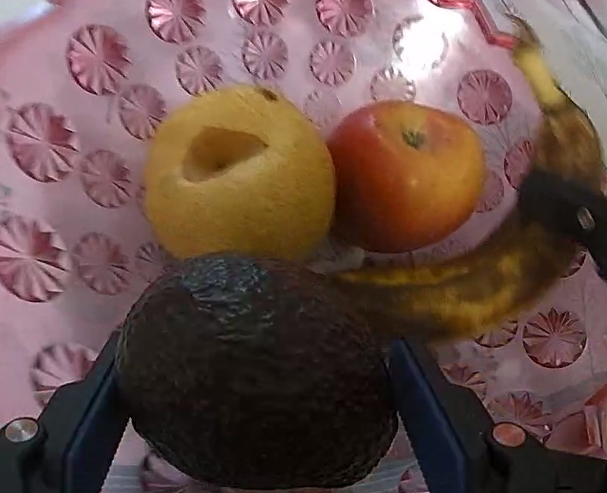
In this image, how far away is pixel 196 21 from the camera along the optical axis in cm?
18.4

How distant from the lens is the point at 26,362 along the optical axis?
10.6cm

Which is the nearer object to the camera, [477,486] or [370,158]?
[477,486]

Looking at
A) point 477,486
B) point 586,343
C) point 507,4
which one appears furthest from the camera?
point 507,4

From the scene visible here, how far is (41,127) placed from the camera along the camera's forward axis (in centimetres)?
13.7

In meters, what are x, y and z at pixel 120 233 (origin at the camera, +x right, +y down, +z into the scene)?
(-0.067, -0.004, 0.159)

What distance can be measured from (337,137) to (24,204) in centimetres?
11.7

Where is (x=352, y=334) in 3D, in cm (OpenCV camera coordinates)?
(1.1, 1.9, 9.7)

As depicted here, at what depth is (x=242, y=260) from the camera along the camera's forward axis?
0.097 meters

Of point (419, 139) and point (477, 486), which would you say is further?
point (419, 139)

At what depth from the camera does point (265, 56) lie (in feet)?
0.674

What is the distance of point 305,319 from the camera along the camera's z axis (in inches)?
3.52

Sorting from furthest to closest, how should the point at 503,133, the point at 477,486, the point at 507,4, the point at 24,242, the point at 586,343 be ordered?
the point at 507,4
the point at 503,133
the point at 586,343
the point at 24,242
the point at 477,486

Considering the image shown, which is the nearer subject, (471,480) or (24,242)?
(471,480)

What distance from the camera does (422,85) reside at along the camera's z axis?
0.220 m

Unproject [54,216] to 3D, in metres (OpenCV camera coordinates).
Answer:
(-0.082, -0.009, 0.136)

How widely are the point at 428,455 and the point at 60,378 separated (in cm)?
9.7

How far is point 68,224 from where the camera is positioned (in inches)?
5.54

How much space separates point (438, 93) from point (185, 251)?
0.502 ft

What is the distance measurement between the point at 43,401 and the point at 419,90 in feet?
0.698

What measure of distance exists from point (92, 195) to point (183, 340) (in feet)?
0.315

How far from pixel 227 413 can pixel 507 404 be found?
128mm

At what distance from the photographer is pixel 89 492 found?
0.069 metres
